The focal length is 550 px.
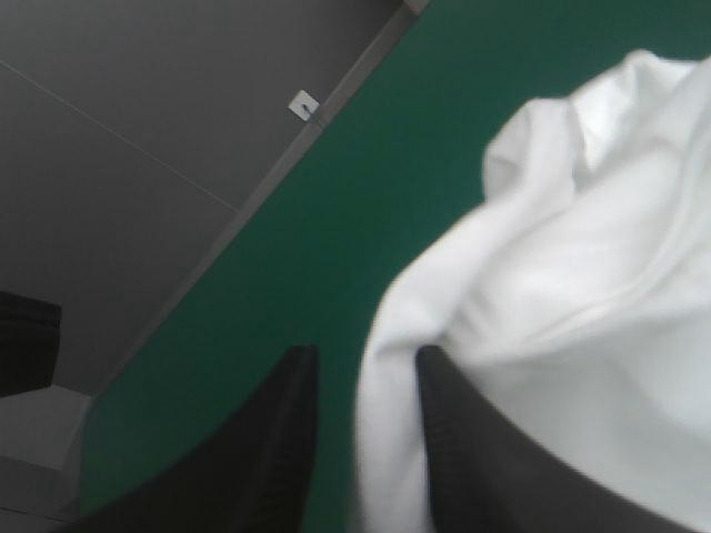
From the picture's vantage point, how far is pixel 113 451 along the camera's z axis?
50.0 cm

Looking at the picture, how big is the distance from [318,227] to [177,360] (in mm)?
188

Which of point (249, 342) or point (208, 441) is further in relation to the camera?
point (249, 342)

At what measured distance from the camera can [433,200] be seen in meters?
0.36

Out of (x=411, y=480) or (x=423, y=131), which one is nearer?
(x=411, y=480)

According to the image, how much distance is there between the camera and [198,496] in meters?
0.07

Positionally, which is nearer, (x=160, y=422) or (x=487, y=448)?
(x=487, y=448)

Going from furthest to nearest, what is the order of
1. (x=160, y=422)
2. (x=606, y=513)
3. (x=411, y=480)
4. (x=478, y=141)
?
(x=160, y=422) → (x=478, y=141) → (x=411, y=480) → (x=606, y=513)

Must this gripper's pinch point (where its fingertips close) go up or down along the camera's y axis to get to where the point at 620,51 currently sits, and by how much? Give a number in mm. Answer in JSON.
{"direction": "up", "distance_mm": 139}

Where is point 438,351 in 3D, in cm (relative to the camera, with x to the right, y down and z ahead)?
(1.7, 2.3, 11.4)

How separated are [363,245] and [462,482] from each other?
1.035ft

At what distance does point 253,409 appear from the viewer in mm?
91

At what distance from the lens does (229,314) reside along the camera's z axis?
477 millimetres

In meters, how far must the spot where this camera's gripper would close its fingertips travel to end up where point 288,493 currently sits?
0.04

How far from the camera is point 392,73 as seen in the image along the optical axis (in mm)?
472

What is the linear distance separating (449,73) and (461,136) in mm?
70

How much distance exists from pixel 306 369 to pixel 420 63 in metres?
0.39

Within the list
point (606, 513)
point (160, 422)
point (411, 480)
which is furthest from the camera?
point (160, 422)

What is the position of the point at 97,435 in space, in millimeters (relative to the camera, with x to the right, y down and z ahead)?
(-250, 189, 537)

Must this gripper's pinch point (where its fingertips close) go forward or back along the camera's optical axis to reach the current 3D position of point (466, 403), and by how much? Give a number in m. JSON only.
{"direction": "back", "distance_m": 0.031}

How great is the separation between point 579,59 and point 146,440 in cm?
44.1

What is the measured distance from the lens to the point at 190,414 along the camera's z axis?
443 millimetres

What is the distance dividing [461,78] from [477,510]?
0.37 m

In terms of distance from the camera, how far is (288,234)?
1.539ft

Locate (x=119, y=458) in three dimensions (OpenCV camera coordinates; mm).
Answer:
(-206, 191, 486)

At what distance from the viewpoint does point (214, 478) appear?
0.233ft

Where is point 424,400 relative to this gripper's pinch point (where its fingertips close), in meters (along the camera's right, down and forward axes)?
(0.012, -0.002, -0.018)
